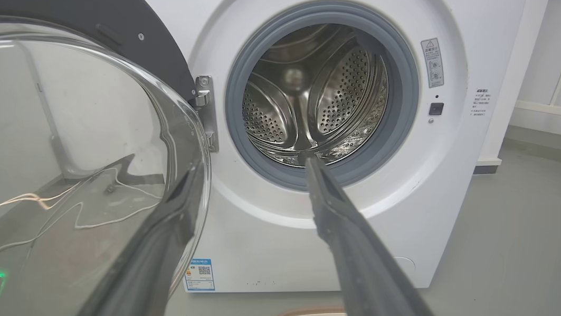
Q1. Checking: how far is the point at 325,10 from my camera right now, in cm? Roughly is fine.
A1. I'd estimate 40 cm.

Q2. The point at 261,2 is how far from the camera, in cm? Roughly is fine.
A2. Looks like 39 cm.

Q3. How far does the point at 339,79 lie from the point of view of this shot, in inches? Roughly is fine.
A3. The depth is 32 in.

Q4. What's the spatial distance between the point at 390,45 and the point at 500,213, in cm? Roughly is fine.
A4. 92 cm or so.

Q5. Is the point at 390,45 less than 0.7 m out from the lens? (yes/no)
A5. yes

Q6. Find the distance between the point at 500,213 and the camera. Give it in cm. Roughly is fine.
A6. 98 cm.

